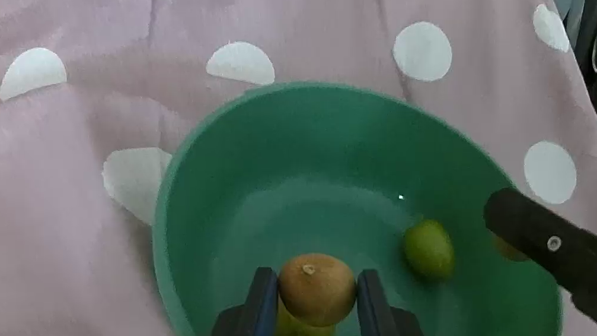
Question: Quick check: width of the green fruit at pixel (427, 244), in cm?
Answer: 3.3 centimetres

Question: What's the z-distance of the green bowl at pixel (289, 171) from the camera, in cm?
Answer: 24.1 centimetres

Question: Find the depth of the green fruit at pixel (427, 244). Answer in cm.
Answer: 22.4 centimetres

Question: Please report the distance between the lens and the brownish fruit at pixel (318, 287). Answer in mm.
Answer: 117 millimetres

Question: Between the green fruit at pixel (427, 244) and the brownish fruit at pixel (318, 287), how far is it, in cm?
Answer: 12.7 centimetres

